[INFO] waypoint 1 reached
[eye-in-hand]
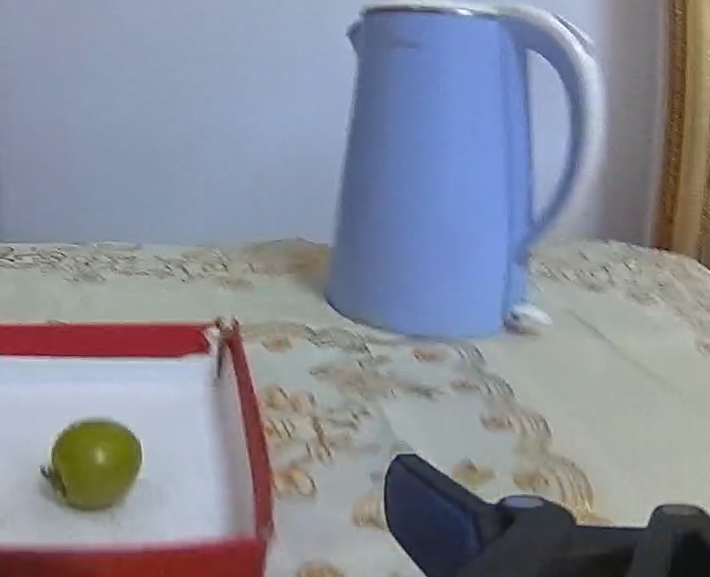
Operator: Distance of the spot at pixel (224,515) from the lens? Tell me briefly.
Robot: About 10.7 in.
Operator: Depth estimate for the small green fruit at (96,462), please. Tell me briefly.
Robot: Somewhere near 9.9 in.
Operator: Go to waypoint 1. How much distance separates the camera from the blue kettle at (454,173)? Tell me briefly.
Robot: Roughly 19.0 in from the viewpoint.
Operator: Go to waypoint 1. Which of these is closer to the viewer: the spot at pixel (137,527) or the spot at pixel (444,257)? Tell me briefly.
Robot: Should be the spot at pixel (137,527).
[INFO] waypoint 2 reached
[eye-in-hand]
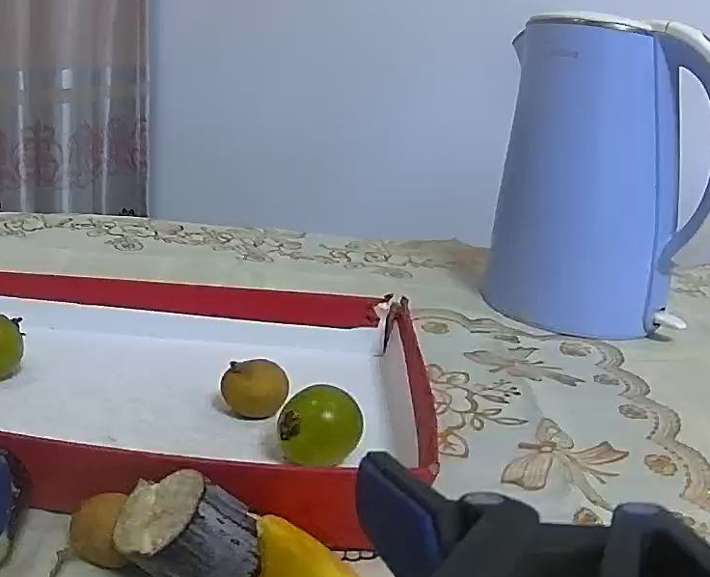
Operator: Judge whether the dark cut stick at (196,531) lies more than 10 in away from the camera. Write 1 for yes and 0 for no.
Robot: 0
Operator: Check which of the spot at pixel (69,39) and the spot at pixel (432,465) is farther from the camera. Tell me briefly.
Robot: The spot at pixel (69,39) is deeper.
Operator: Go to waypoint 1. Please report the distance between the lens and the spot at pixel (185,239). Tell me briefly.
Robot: 49.2 in, roughly.
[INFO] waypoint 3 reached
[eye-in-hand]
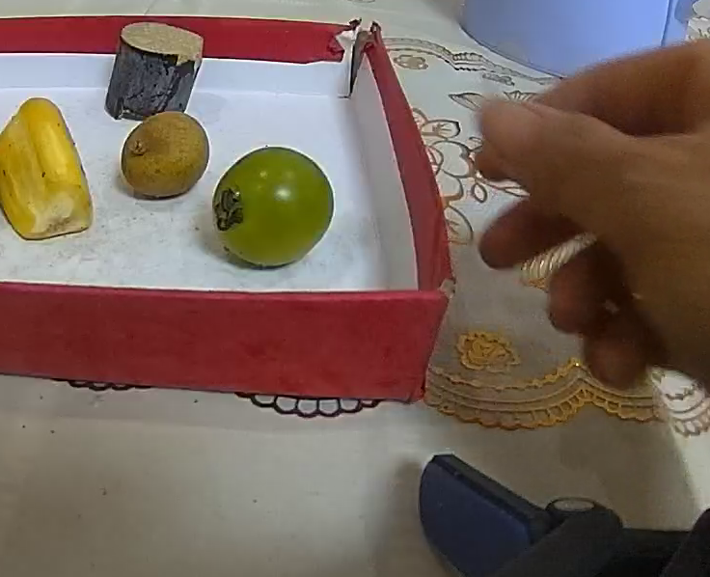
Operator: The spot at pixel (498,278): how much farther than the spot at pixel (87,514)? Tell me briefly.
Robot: The spot at pixel (498,278) is farther by 3.7 in.
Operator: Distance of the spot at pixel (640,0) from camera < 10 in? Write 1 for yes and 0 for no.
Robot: 0
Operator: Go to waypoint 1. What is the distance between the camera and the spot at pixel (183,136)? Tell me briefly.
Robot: 47.5 in.
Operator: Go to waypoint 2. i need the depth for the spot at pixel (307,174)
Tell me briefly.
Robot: Somewhere near 52.2 in.
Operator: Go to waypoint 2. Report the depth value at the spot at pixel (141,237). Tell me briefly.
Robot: Depth: 26.0 in.
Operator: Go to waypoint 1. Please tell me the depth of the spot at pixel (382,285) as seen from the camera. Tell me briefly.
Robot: About 20.0 in.
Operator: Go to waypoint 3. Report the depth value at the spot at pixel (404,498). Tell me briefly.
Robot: Close to 6.3 in.
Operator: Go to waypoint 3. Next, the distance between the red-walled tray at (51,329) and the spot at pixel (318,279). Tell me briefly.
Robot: I'd say 3.4 in.
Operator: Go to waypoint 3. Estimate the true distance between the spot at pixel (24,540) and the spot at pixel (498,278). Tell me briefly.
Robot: 6.4 in or so.
